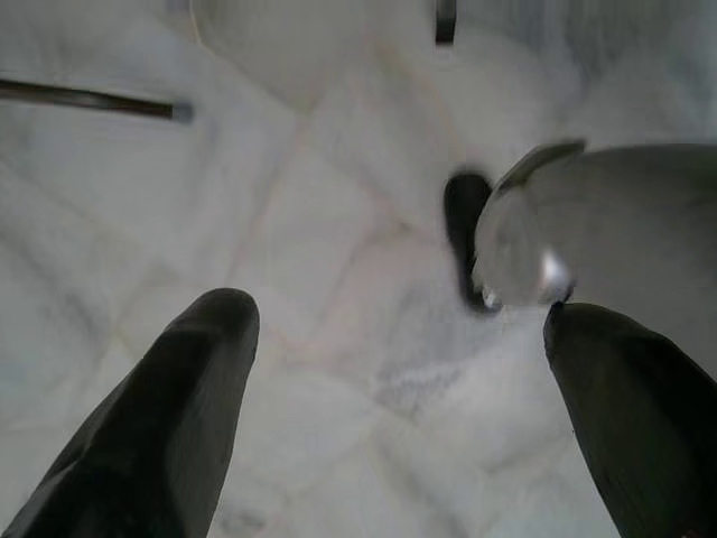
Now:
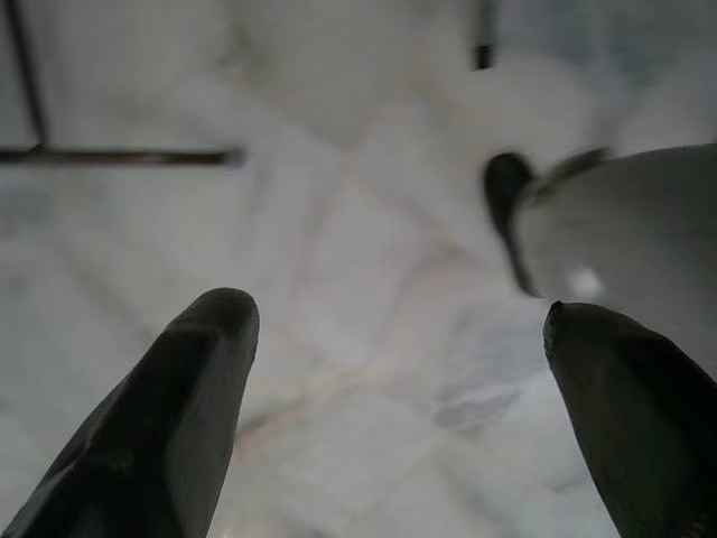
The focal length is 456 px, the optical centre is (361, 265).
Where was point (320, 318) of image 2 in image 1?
[264, 289]
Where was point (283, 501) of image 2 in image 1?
hidden
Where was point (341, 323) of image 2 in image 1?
[285, 295]
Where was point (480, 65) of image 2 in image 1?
[442, 43]
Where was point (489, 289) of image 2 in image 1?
[436, 268]
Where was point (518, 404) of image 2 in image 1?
[457, 385]
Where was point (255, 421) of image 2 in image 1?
hidden
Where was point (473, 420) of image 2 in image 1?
[412, 400]
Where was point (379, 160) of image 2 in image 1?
[335, 129]
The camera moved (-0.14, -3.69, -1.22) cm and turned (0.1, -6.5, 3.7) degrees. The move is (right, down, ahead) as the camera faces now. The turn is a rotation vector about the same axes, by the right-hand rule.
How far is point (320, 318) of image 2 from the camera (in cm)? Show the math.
In image 1: (264, 289)
Lens distortion: small
Without the rotation = (264, 289) rotated by (-0.1, 6.5, -3.7) degrees = (319, 294)
Disparity in y = 294 - 318 = -24 px
Pixels from centre = 294 - 265 = 29 px
Depth = (focal length · move down - pixels from centre · move ahead) / disparity = (456 · (-3.69) - 29 · (-1.22)) / (-24) = (-1682.64 - (-35.38)) / (-24) = -1647.26 / (-24) = 68.6 cm
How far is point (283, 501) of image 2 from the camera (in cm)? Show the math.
In image 1: hidden, so can't triangulate
Estimated depth ≈ 80.7 cm
